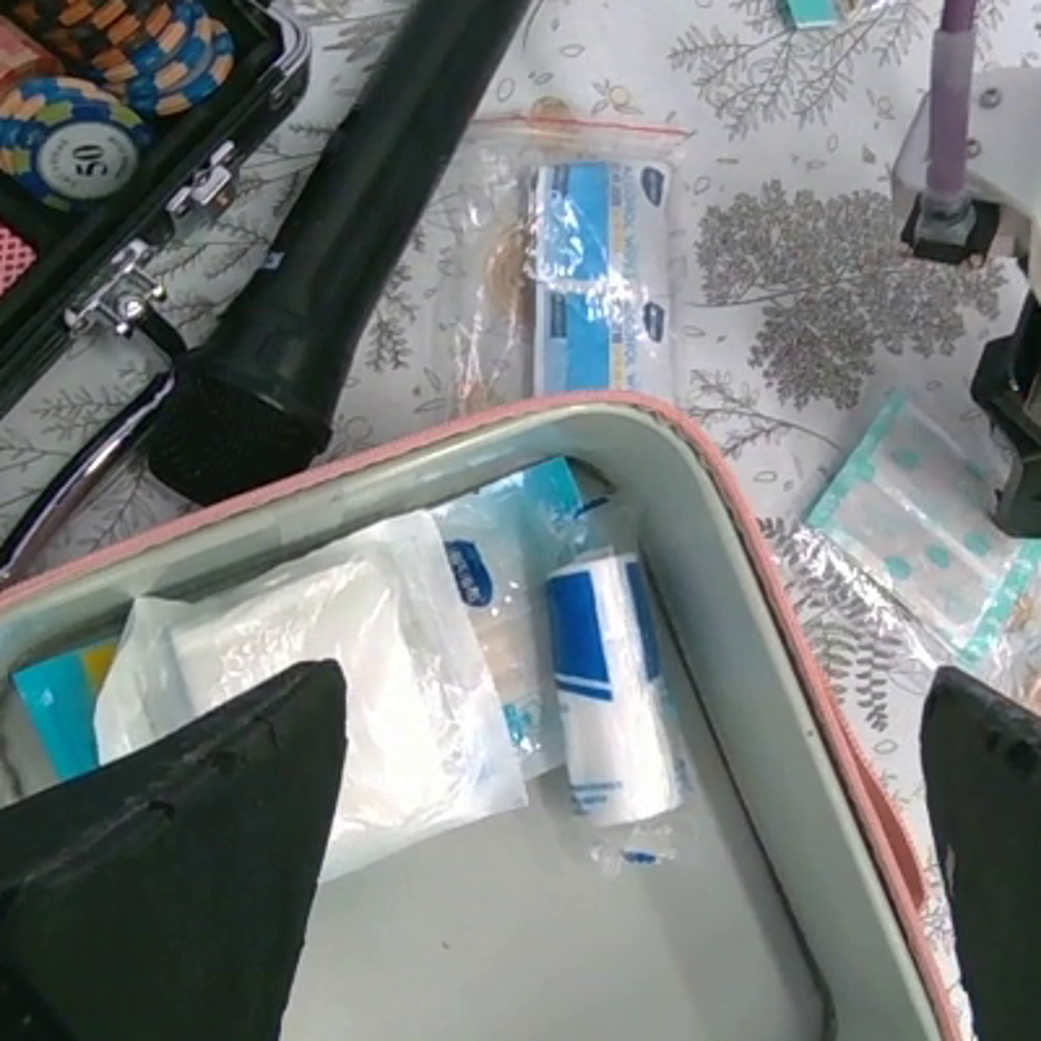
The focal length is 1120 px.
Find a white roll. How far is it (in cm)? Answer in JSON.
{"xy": [623, 758], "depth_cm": 33.8}
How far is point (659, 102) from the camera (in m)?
0.417
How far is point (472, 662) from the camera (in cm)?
34.6
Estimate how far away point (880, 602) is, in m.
0.421
